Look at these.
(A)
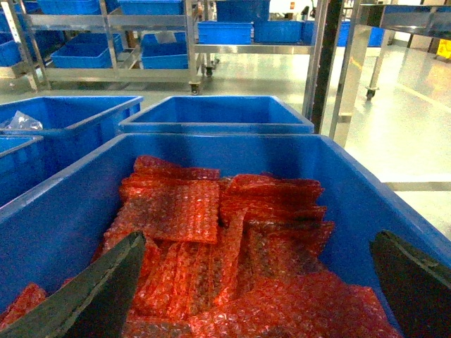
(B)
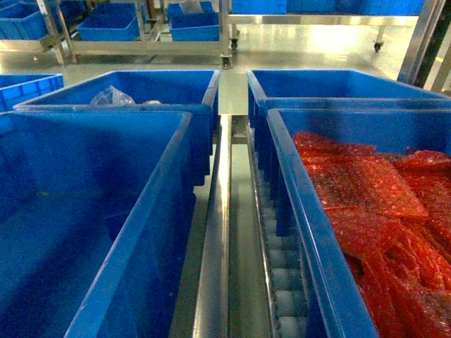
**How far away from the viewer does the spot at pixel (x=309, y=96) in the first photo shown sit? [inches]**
29.3

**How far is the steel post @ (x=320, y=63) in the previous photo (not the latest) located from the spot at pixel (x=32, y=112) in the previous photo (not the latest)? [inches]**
33.6

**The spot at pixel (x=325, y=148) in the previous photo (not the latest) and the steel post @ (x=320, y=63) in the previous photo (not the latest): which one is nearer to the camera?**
spot at pixel (x=325, y=148) in the previous photo (not the latest)

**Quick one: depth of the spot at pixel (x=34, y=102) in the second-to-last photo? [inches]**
34.5

